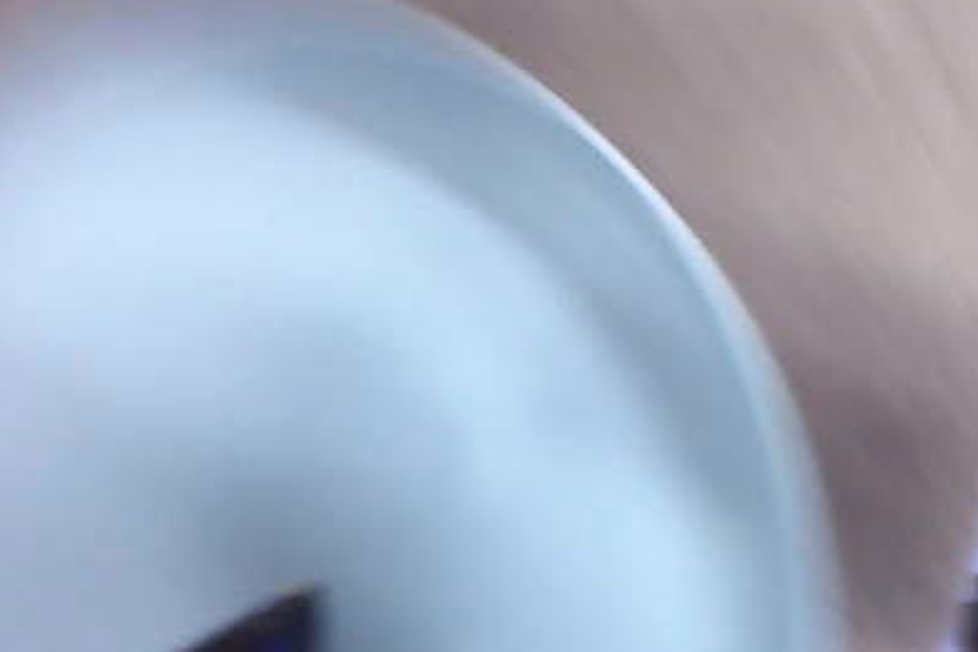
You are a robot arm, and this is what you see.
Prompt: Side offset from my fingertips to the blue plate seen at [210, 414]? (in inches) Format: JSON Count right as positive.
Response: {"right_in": -3.3}

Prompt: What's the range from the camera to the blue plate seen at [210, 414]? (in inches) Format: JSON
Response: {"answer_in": 8.5}

